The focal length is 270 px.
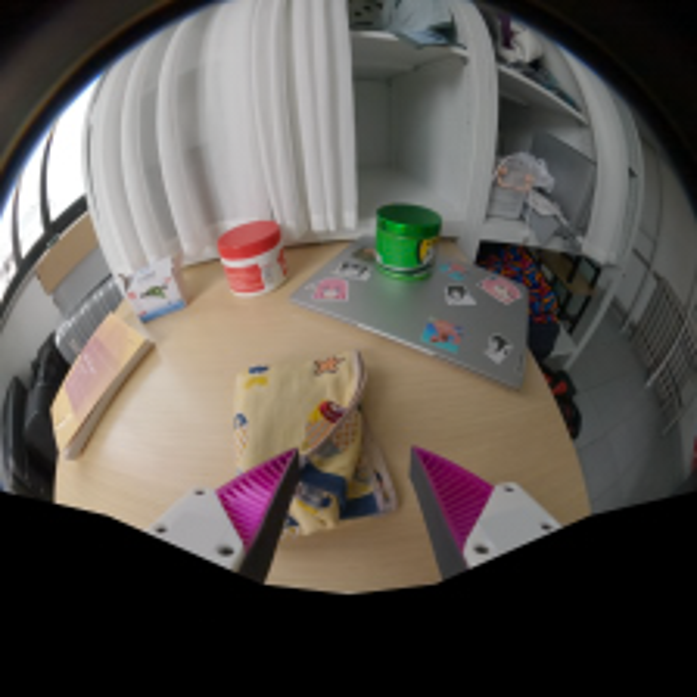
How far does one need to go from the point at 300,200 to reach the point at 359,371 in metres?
0.281

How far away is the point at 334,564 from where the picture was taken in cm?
16.3

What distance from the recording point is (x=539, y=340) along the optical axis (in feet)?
2.311

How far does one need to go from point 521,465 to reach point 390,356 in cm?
18.7

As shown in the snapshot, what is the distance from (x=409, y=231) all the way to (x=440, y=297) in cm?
9.5

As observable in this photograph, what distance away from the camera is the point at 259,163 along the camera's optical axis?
1.061 feet

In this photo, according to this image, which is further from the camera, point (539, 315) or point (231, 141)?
point (539, 315)

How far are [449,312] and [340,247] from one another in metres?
0.244

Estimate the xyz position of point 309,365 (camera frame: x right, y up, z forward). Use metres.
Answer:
(-0.041, -0.019, 0.284)

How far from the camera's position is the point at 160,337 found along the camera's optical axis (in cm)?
34.0

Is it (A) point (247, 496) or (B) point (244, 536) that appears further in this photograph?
(A) point (247, 496)

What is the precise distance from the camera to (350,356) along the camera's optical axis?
289 mm

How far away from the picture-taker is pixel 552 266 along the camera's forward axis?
3.510ft

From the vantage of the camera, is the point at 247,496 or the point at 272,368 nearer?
the point at 247,496

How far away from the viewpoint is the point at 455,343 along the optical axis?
11.50 inches

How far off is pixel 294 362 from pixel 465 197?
453mm

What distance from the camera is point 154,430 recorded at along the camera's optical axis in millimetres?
239

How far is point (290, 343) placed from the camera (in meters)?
0.322

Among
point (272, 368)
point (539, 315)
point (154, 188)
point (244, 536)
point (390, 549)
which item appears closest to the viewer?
point (244, 536)

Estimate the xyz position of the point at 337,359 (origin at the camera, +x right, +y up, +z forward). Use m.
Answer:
(-0.012, -0.012, 0.289)

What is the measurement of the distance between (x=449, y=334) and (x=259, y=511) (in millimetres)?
275

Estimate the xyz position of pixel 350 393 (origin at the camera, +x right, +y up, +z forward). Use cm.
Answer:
(0.1, -4.4, 25.8)

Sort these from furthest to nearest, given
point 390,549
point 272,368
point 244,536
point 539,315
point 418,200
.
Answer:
point 539,315
point 418,200
point 272,368
point 390,549
point 244,536
